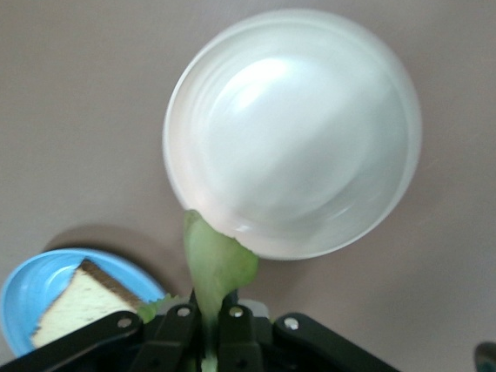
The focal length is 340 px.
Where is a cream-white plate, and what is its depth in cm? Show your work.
Location: (293, 131)
Edges: (187, 66), (401, 197)
Size in pixels = sqrt((401 - 187)^2 + (197 - 66)^2) = 251 px
Actual size: about 19.9 cm
Depth = focal length * actual size / size in pixels = 340 * 19.9 / 251 = 27.0 cm
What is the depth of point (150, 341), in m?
0.095
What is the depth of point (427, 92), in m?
0.268
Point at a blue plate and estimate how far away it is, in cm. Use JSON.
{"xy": [26, 288], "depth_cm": 35.3}
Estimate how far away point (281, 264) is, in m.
0.330
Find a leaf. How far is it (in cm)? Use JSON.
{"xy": [215, 268], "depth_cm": 14.2}
